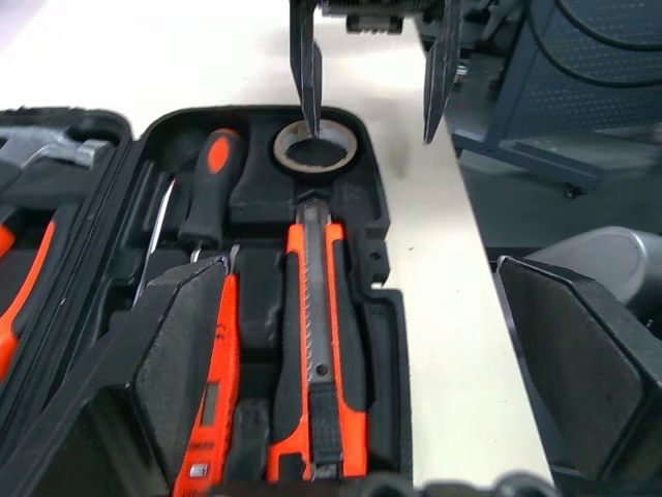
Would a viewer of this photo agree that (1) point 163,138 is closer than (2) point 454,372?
No

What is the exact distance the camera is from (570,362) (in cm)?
7.5

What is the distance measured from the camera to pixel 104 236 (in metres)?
0.203

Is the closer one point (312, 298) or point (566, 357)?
point (566, 357)

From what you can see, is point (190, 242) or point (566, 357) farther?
point (190, 242)

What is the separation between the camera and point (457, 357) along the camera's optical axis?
19.2cm

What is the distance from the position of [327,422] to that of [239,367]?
0.153ft

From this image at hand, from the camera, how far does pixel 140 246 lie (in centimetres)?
21.2

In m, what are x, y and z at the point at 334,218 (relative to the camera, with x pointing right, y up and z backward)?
(0.003, 0.017, -0.224)

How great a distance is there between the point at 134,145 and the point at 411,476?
229mm

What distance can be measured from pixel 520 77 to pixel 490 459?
3.768 ft

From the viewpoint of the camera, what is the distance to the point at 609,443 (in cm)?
6.5

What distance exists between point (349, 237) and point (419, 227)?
0.054 meters

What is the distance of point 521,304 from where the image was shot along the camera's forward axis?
0.308 feet

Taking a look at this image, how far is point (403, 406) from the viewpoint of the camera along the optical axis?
15.6 centimetres

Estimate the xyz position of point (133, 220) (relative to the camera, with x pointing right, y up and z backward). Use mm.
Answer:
(-104, 16, -216)

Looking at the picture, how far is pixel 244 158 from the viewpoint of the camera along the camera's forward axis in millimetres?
254

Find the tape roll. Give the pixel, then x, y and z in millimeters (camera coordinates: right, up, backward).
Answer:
(353, 145), at (14, 64, -250)
